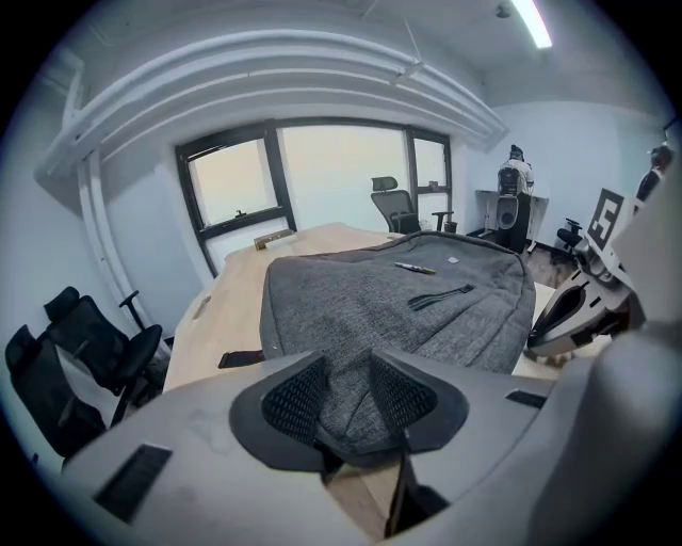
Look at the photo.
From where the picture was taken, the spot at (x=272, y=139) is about 111.2 centimeters away.
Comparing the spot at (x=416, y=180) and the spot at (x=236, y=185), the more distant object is the spot at (x=416, y=180).
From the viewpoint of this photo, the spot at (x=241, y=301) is 34.6 centimeters away.
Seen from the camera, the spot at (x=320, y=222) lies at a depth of 160.0 centimeters.
